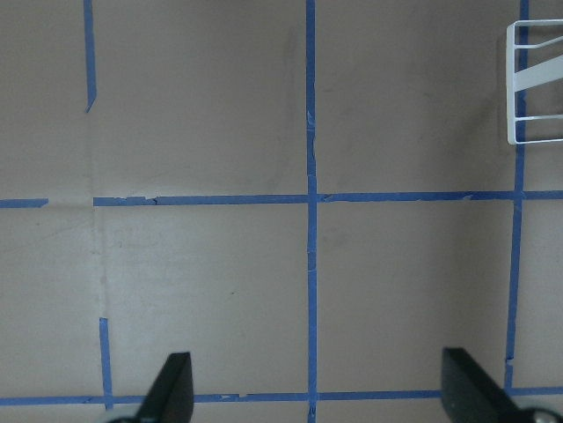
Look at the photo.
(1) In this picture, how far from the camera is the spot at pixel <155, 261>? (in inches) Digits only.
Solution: 18.7
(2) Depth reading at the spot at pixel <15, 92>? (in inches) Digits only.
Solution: 17.9
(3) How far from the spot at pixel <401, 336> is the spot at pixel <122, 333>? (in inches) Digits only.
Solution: 13.1
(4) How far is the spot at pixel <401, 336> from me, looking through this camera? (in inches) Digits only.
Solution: 19.2
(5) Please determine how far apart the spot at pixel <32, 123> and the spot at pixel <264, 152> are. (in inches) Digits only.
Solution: 10.3
